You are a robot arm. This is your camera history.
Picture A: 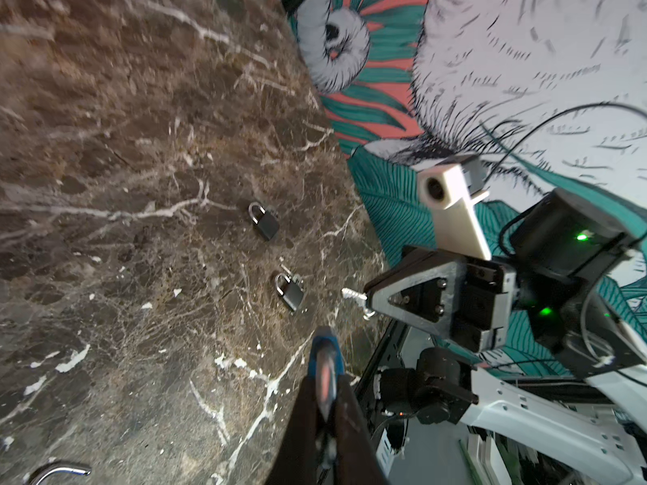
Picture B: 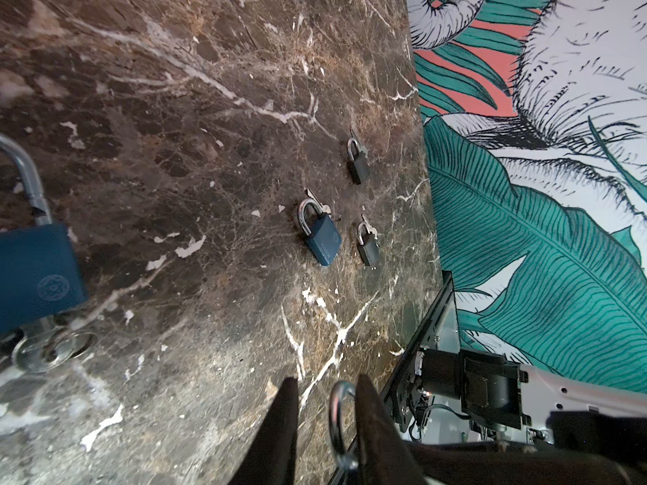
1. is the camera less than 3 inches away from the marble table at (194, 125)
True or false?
false
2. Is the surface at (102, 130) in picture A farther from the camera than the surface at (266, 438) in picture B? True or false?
true
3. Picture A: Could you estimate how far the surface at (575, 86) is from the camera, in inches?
approximately 18.1 inches
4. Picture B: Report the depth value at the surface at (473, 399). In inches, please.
approximately 14.7 inches
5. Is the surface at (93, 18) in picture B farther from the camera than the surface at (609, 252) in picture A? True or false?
false
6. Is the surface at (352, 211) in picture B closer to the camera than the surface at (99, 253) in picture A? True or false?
false
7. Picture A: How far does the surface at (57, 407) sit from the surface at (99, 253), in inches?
approximately 4.2 inches
